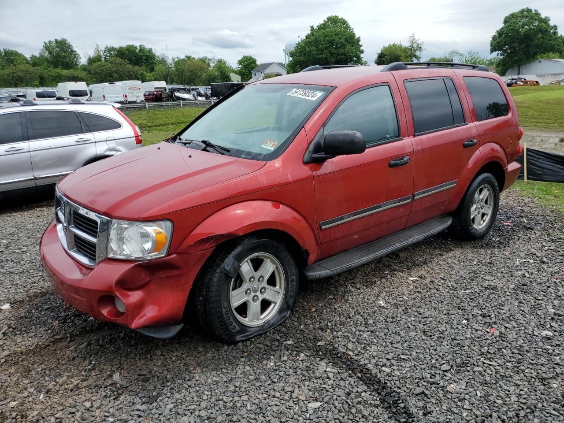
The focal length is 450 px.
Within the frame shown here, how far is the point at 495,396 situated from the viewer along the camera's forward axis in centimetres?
272

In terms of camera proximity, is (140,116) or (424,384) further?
(140,116)

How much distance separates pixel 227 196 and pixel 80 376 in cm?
154

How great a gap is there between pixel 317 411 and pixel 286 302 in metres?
0.96

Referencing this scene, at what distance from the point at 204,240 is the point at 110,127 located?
18.9ft

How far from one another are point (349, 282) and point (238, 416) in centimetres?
200

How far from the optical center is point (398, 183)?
13.3 feet

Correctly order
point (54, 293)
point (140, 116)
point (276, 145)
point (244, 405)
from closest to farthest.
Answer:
point (244, 405) → point (276, 145) → point (54, 293) → point (140, 116)

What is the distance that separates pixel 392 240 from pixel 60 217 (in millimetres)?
2898

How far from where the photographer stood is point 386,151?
155 inches

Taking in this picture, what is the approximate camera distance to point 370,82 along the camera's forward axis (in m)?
3.99

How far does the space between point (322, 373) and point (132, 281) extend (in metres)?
1.36

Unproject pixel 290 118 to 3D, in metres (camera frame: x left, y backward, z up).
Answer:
(-0.07, -3.69, 0.77)

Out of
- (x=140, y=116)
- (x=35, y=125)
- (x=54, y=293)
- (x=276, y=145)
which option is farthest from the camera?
(x=140, y=116)

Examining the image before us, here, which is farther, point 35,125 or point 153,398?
point 35,125

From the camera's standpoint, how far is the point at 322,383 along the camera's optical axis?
287 cm

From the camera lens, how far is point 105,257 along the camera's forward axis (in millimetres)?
2859

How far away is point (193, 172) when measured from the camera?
10.5 ft

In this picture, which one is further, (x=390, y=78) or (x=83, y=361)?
(x=390, y=78)

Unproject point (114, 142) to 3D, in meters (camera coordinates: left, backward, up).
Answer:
(2.90, -7.75, 1.19)

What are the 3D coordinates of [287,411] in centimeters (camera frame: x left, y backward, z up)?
(-3, -263, -118)

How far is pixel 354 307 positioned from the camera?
150 inches

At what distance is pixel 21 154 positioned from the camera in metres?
6.96
